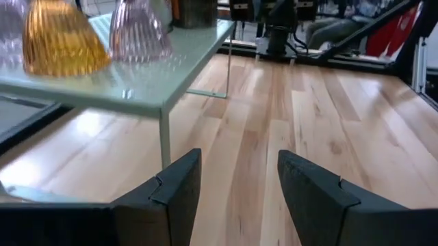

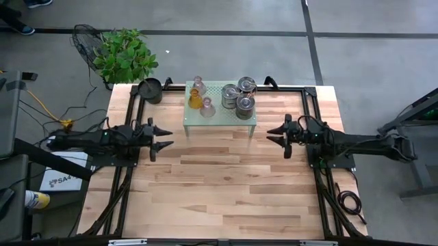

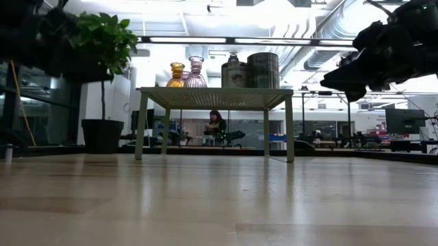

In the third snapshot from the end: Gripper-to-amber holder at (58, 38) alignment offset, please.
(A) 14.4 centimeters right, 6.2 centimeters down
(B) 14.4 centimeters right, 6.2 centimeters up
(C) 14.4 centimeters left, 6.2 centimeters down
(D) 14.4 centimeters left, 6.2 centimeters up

(D) 14.4 centimeters left, 6.2 centimeters up

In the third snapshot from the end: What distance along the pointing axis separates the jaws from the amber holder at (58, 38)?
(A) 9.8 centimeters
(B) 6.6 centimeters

(A) 9.8 centimeters

